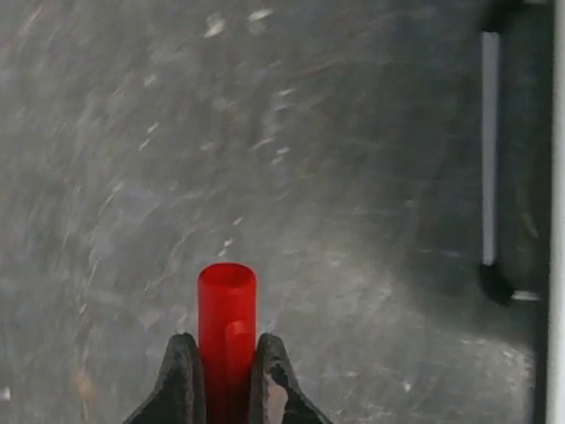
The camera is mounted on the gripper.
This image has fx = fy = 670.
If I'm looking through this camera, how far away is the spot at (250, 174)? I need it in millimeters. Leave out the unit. 374
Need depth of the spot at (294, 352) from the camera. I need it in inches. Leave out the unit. 15.3
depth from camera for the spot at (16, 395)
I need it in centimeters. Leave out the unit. 41.7
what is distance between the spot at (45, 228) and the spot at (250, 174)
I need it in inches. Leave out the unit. 5.2
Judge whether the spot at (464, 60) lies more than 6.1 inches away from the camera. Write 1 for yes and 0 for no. 1
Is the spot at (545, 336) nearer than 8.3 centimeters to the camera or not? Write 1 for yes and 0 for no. 0
